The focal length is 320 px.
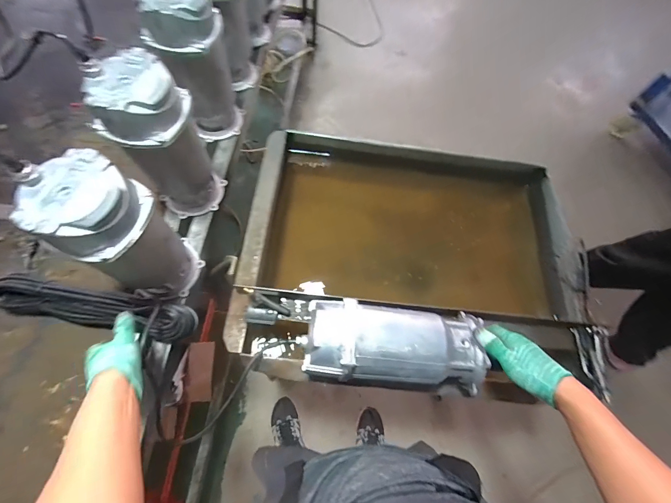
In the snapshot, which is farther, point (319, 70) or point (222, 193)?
point (319, 70)

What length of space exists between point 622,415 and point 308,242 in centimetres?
203.1

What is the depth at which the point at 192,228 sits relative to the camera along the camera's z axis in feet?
2.298

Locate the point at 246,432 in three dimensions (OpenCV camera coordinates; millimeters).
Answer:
(-351, 712, 1262)

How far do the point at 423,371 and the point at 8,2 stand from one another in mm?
1433

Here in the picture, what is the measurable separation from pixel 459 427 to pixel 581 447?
1.109 m

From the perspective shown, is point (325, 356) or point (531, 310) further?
point (531, 310)

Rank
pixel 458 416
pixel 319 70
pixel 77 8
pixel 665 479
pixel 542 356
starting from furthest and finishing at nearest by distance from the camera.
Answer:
pixel 319 70, pixel 458 416, pixel 77 8, pixel 542 356, pixel 665 479

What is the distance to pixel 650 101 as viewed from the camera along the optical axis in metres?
2.013

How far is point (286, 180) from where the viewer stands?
0.923 metres

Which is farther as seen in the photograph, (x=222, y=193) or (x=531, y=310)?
(x=531, y=310)

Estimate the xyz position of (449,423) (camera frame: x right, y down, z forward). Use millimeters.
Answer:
(495, 748, 1391)

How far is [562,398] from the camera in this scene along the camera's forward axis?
0.436m

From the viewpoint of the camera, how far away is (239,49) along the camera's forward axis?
79.0 centimetres

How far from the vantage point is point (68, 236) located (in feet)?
1.250

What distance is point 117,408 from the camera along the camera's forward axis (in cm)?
38.6

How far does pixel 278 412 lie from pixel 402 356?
946 millimetres

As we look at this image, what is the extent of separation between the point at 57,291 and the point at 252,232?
36.4cm

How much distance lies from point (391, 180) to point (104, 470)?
89.1 centimetres

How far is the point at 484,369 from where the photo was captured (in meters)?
0.527

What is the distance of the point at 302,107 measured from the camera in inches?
79.34

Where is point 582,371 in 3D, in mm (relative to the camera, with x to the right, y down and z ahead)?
(495, 240, 641)

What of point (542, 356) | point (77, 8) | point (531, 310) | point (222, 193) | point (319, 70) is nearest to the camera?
point (542, 356)
